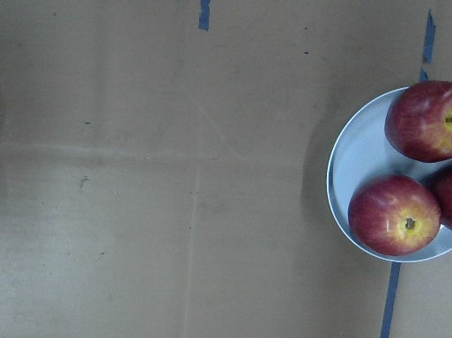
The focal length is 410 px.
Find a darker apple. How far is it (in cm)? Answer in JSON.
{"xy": [419, 114], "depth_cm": 36.6}
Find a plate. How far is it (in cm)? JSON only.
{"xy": [362, 154], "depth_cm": 43.2}
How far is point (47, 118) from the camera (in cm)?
42.6
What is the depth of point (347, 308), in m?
0.461
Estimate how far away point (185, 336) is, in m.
0.463
